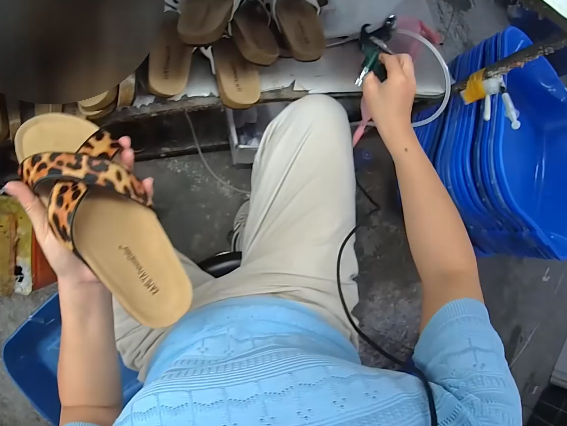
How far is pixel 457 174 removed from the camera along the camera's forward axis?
26.15 inches

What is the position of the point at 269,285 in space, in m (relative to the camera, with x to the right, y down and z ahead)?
(-0.020, 0.107, 0.443)

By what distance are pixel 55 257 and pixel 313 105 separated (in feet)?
1.43

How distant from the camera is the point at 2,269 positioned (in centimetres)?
47.8

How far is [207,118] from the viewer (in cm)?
85.2

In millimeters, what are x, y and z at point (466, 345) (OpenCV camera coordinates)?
(174, 125, 230)

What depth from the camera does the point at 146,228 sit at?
0.26 meters

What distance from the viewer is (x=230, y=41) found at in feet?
1.52

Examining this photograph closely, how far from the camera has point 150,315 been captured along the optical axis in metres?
0.24

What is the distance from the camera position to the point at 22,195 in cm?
18.3

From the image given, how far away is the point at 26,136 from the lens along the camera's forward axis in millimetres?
202

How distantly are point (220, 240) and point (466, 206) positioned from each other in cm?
73.4

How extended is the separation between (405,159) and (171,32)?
420mm

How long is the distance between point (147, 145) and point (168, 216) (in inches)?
9.27

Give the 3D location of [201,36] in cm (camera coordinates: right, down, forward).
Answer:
(-11.4, -25.4, 37.8)

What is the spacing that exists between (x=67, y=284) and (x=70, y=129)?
0.486 feet

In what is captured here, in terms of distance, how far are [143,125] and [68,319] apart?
2.108 ft

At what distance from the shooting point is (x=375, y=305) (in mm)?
1090
